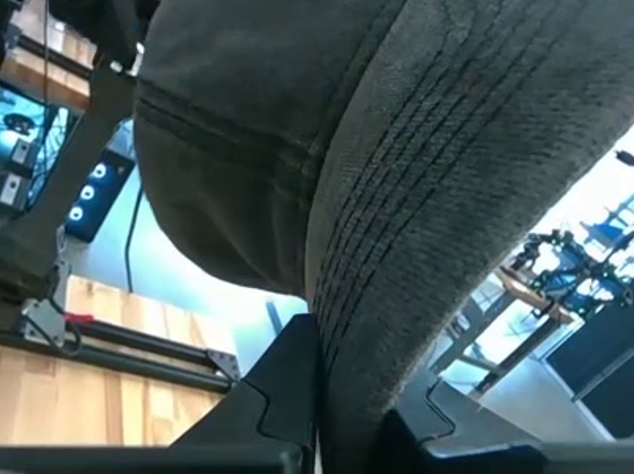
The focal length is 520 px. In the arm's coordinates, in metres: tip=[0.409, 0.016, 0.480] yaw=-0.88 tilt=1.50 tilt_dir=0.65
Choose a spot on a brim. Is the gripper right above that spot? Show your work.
Brim: at (391, 292)
Where the gripper would land: below the picture
Offset right in the picture ≈ -0.008 m
Offset up in the picture ≈ -0.022 m (measured in the arm's xy plane; from this camera angle, the point appears above the landing spot)
Picture right, in the arm's axes = (cos(yaw), sin(yaw)) = (cos(-0.88), sin(-0.88)) = (0.637, -0.771)
Picture up, in the arm's axes = (-sin(yaw), cos(yaw)) = (0.771, 0.637)
Move = offset right · picture right + offset up · picture up = -0.008 · (0.637, -0.771) + (-0.022) · (0.771, 0.637) = (-0.022, -0.008) m
New position = tip + move = (0.409, 0.016) + (-0.022, -0.008) = (0.387, 0.008) m
Length of the move = √((-0.022)² + (-0.008)²) = 0.023 m
Lined up (within 0.02 m)? 0.023 ≥ 0.02, so no
